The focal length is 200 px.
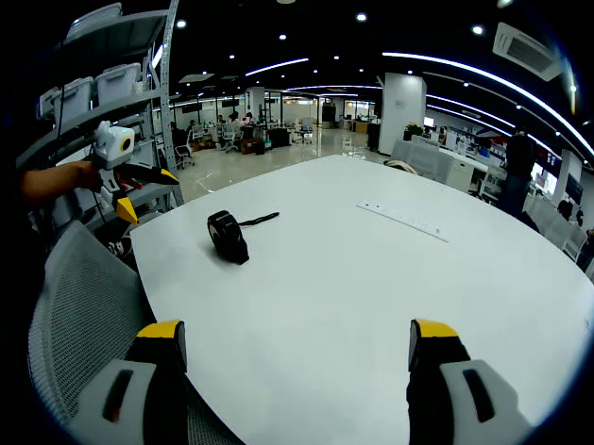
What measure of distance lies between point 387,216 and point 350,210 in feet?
0.356

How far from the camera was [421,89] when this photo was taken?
3396 mm

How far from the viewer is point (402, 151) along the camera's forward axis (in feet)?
3.724

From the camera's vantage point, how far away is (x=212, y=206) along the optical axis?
586 mm

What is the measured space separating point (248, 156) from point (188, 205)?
433.3 cm

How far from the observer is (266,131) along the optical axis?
495.1cm

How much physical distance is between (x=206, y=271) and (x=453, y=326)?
457mm

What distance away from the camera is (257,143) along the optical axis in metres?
4.779

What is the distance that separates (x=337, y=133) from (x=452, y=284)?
20.013 ft

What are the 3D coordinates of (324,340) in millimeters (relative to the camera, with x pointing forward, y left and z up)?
(234, -37, -160)

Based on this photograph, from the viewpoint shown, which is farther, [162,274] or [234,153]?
[234,153]

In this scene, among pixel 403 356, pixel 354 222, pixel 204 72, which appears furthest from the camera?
pixel 204 72

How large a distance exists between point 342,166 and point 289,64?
5480mm

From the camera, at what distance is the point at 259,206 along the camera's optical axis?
0.574 m

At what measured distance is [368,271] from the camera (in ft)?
1.141

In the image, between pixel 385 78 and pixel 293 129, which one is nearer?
pixel 385 78

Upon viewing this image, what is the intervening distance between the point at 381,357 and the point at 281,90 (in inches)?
283.08

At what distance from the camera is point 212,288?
1.033ft

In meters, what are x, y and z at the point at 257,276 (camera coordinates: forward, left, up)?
(0.341, 0.071, -0.096)

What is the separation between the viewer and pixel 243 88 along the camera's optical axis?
5543mm

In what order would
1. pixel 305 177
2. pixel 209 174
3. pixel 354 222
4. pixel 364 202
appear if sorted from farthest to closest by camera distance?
pixel 209 174 > pixel 305 177 > pixel 364 202 > pixel 354 222

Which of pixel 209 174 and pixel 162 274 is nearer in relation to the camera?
pixel 162 274

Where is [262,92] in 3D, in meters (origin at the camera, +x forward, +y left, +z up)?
(5.605, 1.176, 4.362)
